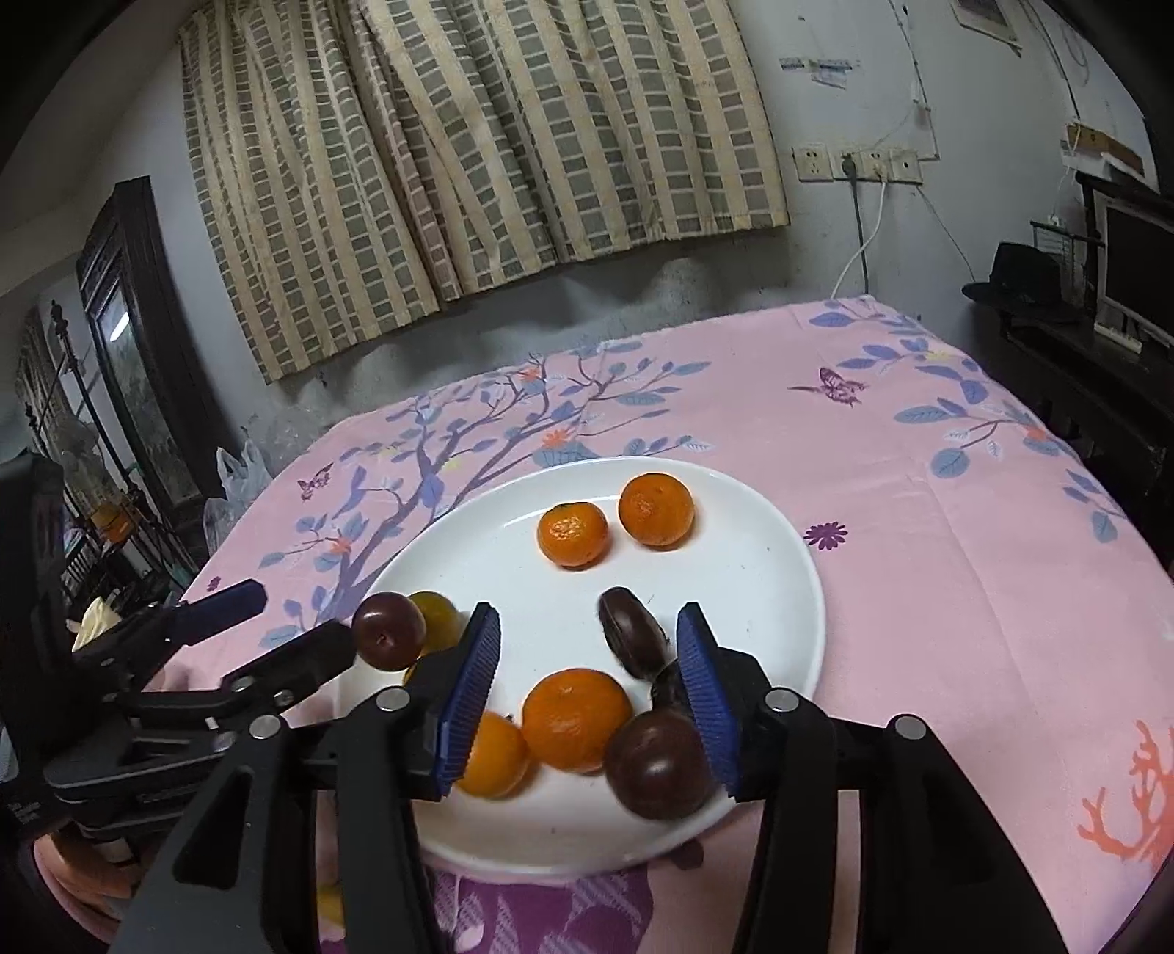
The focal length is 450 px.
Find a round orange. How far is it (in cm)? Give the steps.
Pixel: (658, 511)
Edge pixels: (618, 510), (694, 510)
Apparent size = 694 − 618 = 76 px
Actual size ≈ 4.4 cm
Depth = focal length × actual size / apparent size = 450 × 4.4 / 76 = 26.1 cm
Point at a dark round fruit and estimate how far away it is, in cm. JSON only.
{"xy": [654, 763], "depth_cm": 12.6}
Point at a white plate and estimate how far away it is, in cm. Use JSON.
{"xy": [743, 564], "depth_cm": 23.3}
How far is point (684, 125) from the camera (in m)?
0.605
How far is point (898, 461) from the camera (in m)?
0.256
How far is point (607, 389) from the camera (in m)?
0.475
